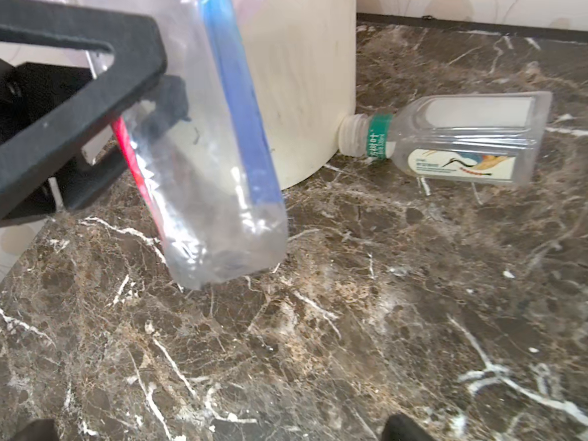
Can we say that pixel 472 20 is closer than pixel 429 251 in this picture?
No

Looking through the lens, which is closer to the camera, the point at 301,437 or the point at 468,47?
the point at 301,437

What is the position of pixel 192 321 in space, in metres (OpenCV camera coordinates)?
(-0.114, 0.106, 0.356)

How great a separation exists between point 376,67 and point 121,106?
0.42m

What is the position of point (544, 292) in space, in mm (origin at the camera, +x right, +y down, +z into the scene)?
(189, 54, 311)

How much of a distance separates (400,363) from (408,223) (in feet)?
0.41

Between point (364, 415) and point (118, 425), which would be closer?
point (364, 415)

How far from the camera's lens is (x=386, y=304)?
0.33 metres

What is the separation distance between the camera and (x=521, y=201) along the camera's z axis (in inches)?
13.72

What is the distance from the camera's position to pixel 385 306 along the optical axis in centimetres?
32.8

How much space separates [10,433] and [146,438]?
20.2 centimetres

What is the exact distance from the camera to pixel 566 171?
0.35 meters

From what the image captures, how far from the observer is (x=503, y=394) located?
0.931ft

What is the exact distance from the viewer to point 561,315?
0.991 feet

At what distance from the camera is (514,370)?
29.0 centimetres

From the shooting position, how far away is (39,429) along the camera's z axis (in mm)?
74

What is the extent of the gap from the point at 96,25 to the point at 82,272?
0.43 metres

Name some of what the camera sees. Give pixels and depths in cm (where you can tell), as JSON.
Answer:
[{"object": "bin", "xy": [307, 76], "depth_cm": 29.8}, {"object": "clear plastic bottle", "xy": [472, 135]}]
